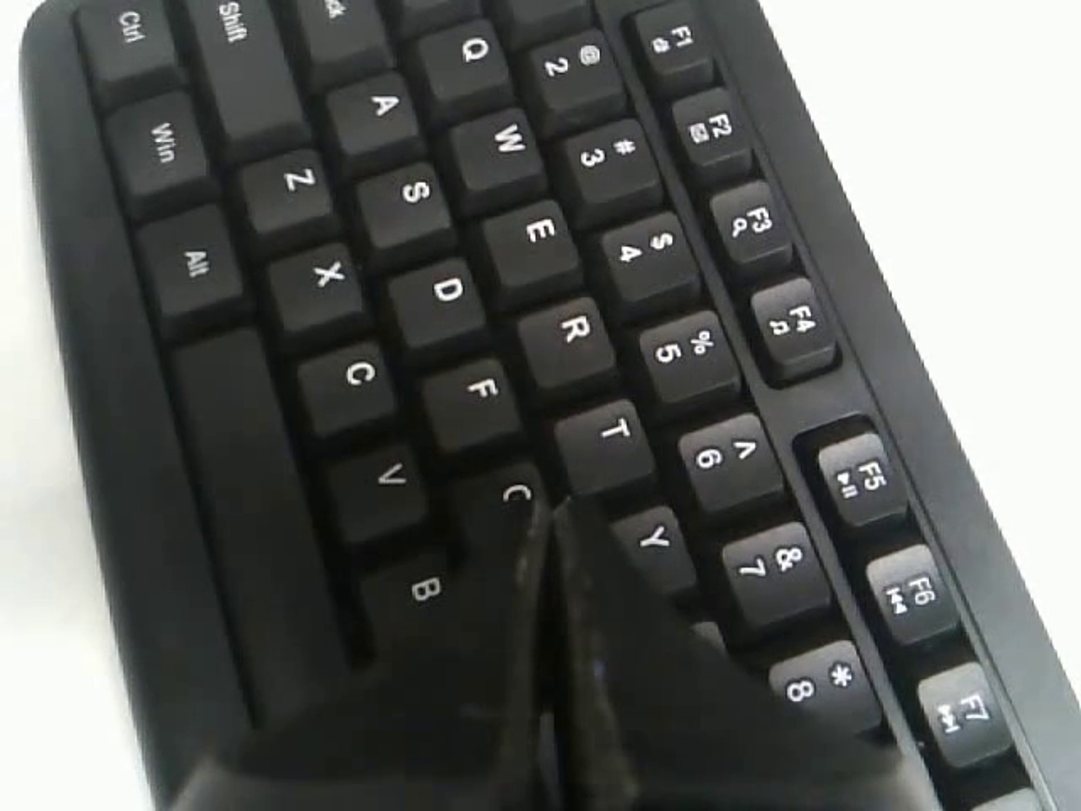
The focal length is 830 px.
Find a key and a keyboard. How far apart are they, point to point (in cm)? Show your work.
Key: pixel (260, 122), depth ~ 15.2 cm
Keyboard: pixel (407, 269), depth ~ 14.8 cm
Difference in the image plane ~ 3.8 cm
Depth difference = 15.2 - 14.8 = 0.4 cm
Total distance = sqrt(difference in the image plane**2 + depth difference**2) = sqrt(3.8**2 + 0.4**2) = 3.8 cm
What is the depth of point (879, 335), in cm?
14.5
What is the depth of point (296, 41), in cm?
15.6
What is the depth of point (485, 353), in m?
0.145
